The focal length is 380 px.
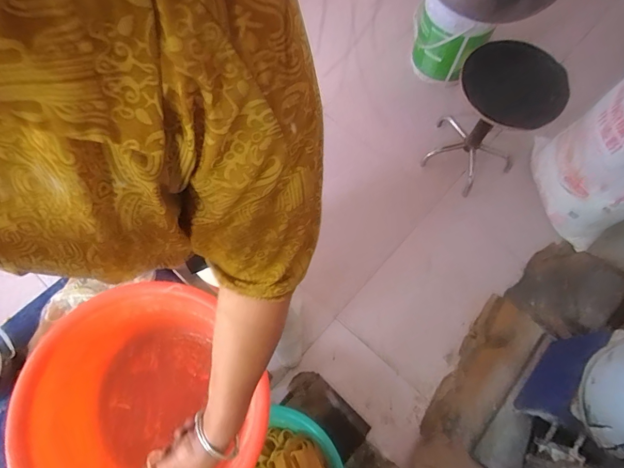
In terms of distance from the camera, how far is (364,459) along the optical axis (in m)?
1.072

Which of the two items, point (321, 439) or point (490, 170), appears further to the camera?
point (490, 170)

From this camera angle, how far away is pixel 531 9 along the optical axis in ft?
3.653

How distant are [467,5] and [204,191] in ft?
3.954

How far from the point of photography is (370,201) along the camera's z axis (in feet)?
4.852

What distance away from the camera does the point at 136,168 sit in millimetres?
225

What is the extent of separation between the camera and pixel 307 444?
991 mm

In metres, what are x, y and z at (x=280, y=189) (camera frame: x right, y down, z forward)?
(-0.024, -0.033, 0.289)

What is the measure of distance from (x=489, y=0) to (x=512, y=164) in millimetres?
559

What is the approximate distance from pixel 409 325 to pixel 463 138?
27.65 inches

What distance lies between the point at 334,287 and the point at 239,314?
892mm

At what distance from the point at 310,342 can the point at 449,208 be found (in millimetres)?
696

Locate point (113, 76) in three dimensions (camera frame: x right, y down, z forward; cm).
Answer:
(-9.5, -7.5, 18.7)

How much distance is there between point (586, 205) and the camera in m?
1.204

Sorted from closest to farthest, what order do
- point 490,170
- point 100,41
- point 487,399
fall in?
point 100,41 < point 487,399 < point 490,170

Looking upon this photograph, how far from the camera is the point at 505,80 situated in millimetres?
1220

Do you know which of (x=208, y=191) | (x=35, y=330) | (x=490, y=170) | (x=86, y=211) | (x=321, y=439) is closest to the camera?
(x=86, y=211)

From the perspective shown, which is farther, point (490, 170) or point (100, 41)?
point (490, 170)

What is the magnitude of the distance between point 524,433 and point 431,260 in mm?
595

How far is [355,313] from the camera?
1289 mm

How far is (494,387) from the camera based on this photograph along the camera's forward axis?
46.52 inches

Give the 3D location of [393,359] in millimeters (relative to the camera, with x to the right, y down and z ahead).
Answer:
(268, 416, 1229)

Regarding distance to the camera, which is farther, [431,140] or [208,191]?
[431,140]
